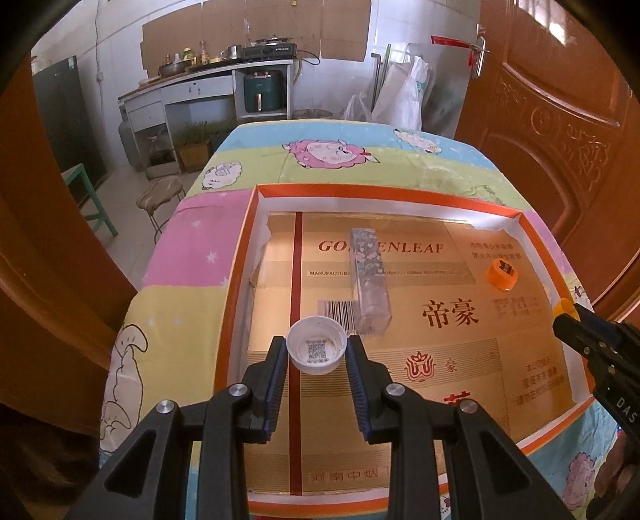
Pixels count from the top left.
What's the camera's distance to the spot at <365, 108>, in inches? 38.2 in
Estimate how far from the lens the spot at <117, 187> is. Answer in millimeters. 1459 mm
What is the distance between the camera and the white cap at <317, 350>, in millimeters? 124 mm
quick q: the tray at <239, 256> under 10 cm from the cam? no
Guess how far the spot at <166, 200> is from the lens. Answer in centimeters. 89.3 cm
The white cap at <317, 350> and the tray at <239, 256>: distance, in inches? 3.1 in
